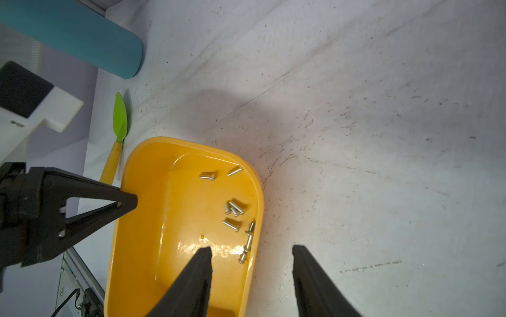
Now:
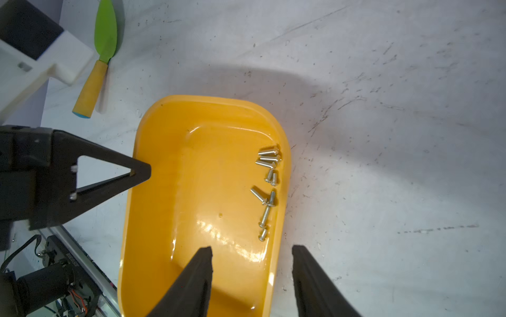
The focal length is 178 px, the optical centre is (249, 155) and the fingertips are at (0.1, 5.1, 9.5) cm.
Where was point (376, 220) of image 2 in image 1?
[322, 260]
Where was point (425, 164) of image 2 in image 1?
[350, 208]
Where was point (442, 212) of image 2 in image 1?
[370, 250]
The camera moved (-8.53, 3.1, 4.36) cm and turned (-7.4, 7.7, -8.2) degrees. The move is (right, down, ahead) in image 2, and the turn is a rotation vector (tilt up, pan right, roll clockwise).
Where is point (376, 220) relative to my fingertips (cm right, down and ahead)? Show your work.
In image 1: (322, 260)
Lens distortion: small
Without the rotation = (322, 260) rotated by (7.4, -7.7, 8.2) degrees = (279, 234)
Parallax in x = 279 − 376 = -97 px
Pixels from centre = 279 − 249 = 30 px
Depth = (focal length × move right − pixels from centre × move ahead) ÷ parallax = (178 × (-8.53) − 30 × 4.36) ÷ (-97) = (-1518.34 − 130.8) ÷ (-97) = -1649.14 ÷ (-97) = 17.0 cm
Right of the camera ≈ 12.2 cm
Down from the camera ≈ 5.7 cm
Offset = (right, down, depth) − fingertips = (12.2, 5.7, 17.0) − (0.1, 5.1, 9.5) = (12.1, 0.6, 7.5) cm
Between the fingers? no
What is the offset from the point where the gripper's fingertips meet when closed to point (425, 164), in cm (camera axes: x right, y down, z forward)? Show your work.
In image 1: (350, 208)
Lens distortion: small
Without the rotation = (350, 208) rotated by (7.4, -7.7, 8.2) degrees = (312, 192)
Parallax in x = 312 − 425 = -113 px
Pixels from centre = 312 − 249 = 63 px
Depth = (focal length × move right − pixels from centre × move ahead) ÷ parallax = (178 × (-8.53) − 63 × 4.36) ÷ (-113) = (-1518.34 − 274.68) ÷ (-113) = -1793.02 ÷ (-113) = 15.9 cm
Right of the camera = (x − centre x) × depth ÷ focal length = (425 − 249) × 15.9 ÷ 178 = 15.7 cm
Down from the camera = (y − centre y) × depth ÷ focal length = (164 − 155) × 15.9 ÷ 178 = 0.8 cm
Offset = (right, down, depth) − fingertips = (15.7, 0.8, 15.9) − (0.1, 5.1, 9.5) = (15.6, -4.3, 6.4) cm
Between the fingers? no
